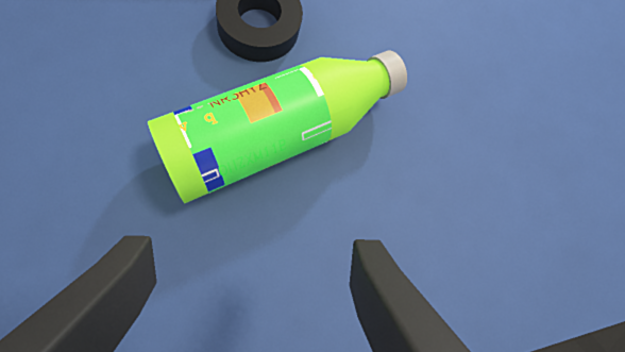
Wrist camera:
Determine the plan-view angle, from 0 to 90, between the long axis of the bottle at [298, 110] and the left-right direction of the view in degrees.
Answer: 28 degrees
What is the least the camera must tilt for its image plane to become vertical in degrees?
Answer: 71 degrees
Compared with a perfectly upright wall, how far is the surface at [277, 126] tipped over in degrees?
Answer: 61 degrees
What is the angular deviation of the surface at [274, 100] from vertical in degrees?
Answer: 88 degrees
